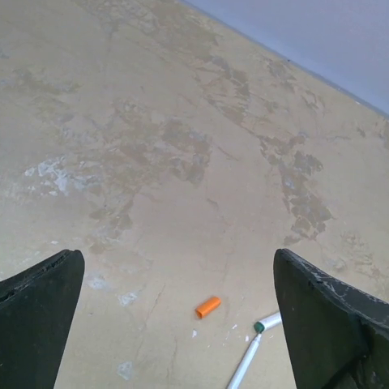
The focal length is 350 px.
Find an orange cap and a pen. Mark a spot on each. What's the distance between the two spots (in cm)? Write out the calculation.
Orange cap: pixel (208, 307), depth: about 40.2 cm
Pen: pixel (248, 361), depth: about 40.6 cm
Offset across the image: about 7.9 cm
Depth offset = 40.6 - 40.2 = 0.4 cm
Distance = sqrt(offset across the image^2 + depth offset^2) = sqrt(7.9^2 + 0.4^2) = 7.9 cm
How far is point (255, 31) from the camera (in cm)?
60.2
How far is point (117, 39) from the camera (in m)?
0.468
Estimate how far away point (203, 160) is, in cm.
47.2
